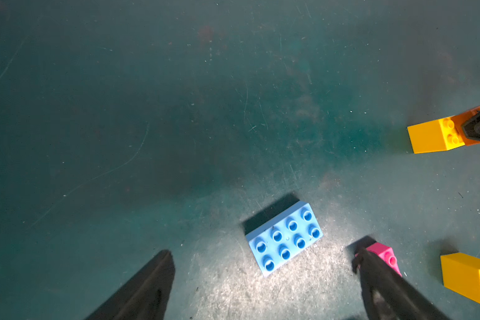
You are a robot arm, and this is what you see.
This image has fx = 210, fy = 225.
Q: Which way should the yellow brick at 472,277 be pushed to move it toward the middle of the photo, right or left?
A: Left
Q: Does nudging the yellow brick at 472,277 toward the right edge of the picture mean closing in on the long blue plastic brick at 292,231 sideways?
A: No
